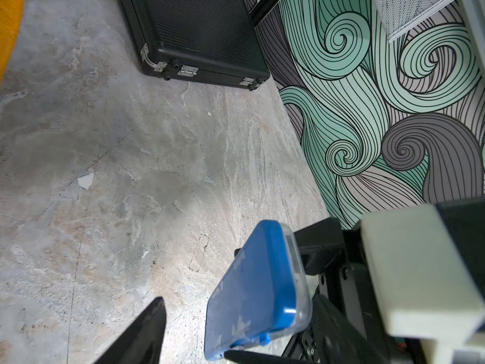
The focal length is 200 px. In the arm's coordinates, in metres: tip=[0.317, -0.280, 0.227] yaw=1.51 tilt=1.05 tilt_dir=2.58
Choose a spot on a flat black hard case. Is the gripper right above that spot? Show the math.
Flat black hard case: pixel (198, 37)
Spot straight below the gripper: (124, 287)
Error right in the image ≈ 0.030 m
Error up in the image ≈ 0.374 m
Image right, in the arm's axes = (cos(yaw), sin(yaw)) = (cos(1.51), sin(1.51)) = (0.061, 0.998)
Image up, in the arm's axes = (-sin(yaw), cos(yaw)) = (-0.998, 0.061)
Move = error right × image right + error up × image up = 0.030 × (0.061, 0.998) + 0.374 × (-0.998, 0.061) = (-0.371, 0.053) m
Goal = tip + move = (0.317, -0.280) + (-0.371, 0.053) = (-0.054, -0.227) m
Distance to move = √((-0.371)² + 0.053²) = 0.375 m
Lined up (within 0.02 m)? 0.375 ≥ 0.02, so no
